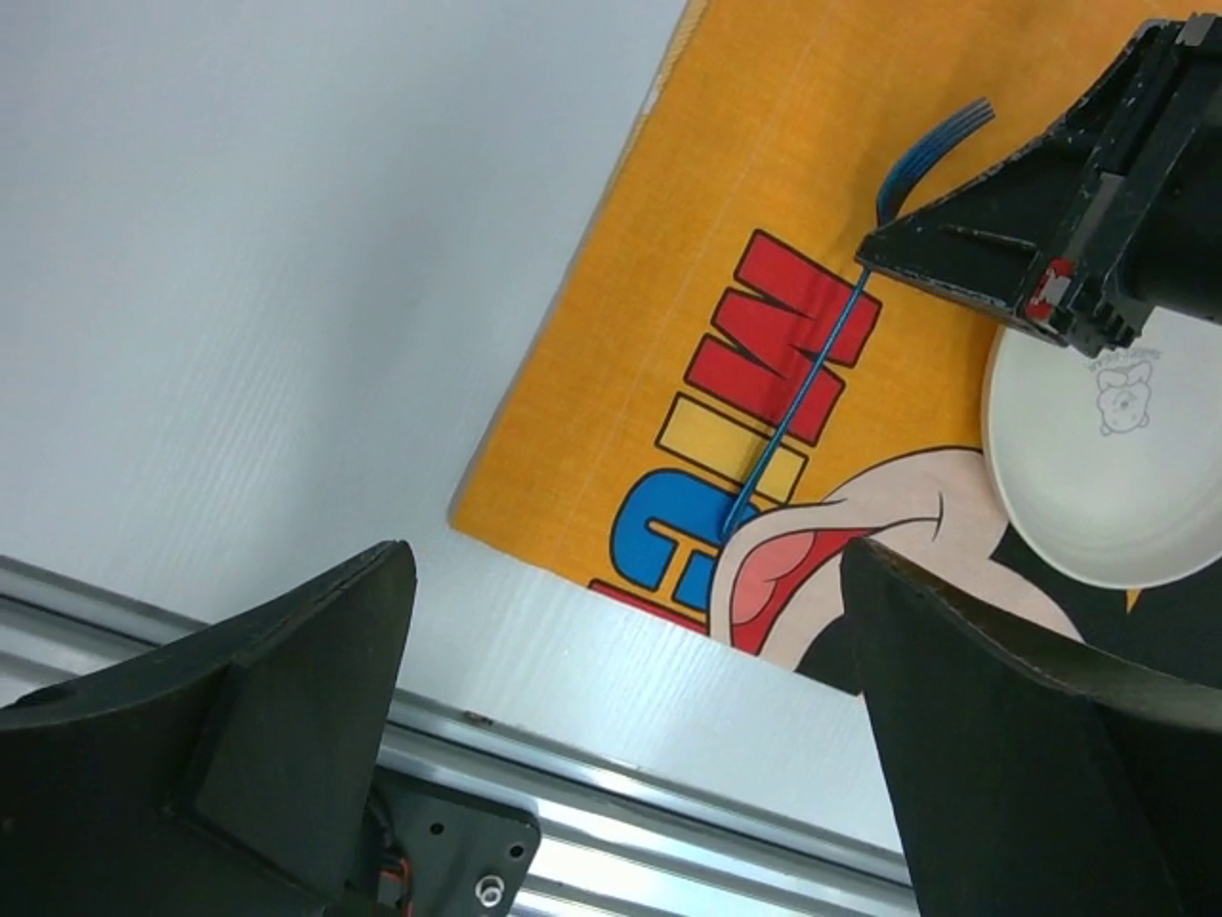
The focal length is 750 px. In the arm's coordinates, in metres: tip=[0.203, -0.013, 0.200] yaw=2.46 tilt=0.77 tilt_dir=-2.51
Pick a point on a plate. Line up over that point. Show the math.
Plate: at (1104, 444)
Going straight down, the gripper lands at: (527, 448)
Offset right in the image ≈ 0.299 m
Offset up in the image ≈ -0.006 m
Image right, in the arm's axes = (cos(yaw), sin(yaw)) = (cos(2.46), sin(2.46)) = (-0.777, 0.630)
Image up, in the arm's axes = (-sin(yaw), cos(yaw)) = (-0.630, -0.777)
Move = offset right × image right + offset up × image up = 0.299 × (-0.777, 0.630) + (-0.006) × (-0.630, -0.777) = (-0.229, 0.193) m
New position = tip + move = (0.203, -0.013) + (-0.229, 0.193) = (-0.026, 0.180) m
Length of the move = √((-0.229)² + 0.193²) = 0.299 m
Lined up already (within 0.02 m)? 0.299 ≥ 0.02, so no
